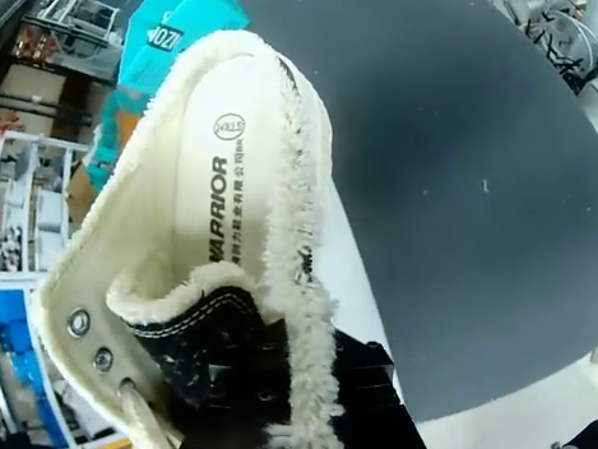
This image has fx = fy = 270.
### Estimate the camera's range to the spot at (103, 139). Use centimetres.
123.4

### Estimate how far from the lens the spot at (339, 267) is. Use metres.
0.338

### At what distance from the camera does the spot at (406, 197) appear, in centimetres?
30.3

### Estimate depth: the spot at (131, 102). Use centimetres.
143.7

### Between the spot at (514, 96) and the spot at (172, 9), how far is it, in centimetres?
95.3

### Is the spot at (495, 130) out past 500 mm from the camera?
nope

